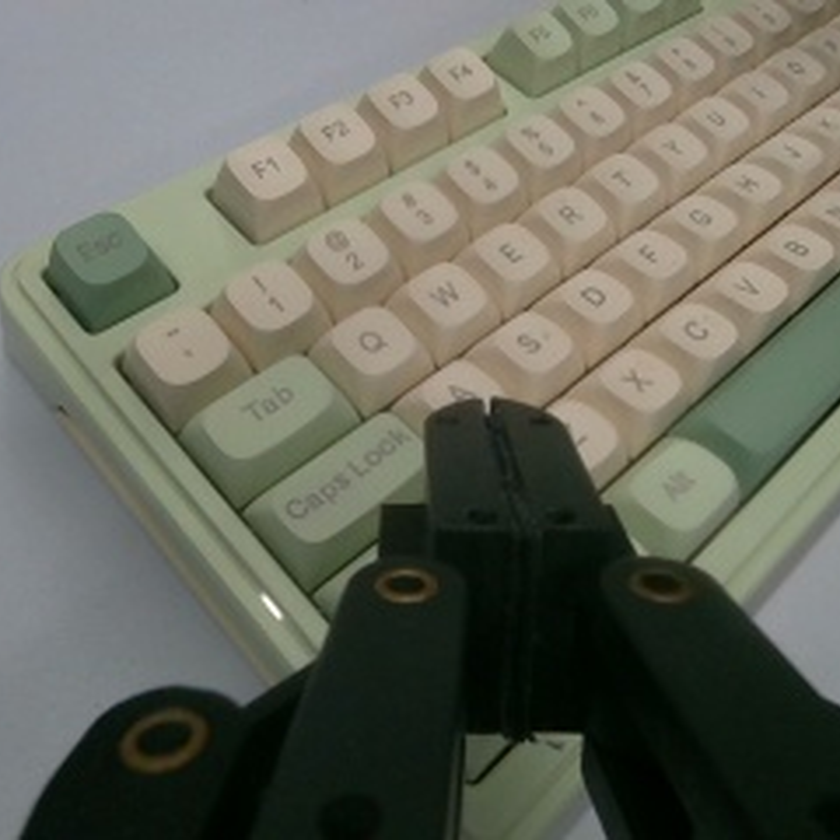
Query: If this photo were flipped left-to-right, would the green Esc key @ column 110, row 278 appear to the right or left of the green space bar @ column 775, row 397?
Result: right
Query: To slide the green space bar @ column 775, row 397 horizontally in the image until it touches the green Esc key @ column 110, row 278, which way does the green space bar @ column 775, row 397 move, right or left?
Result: left
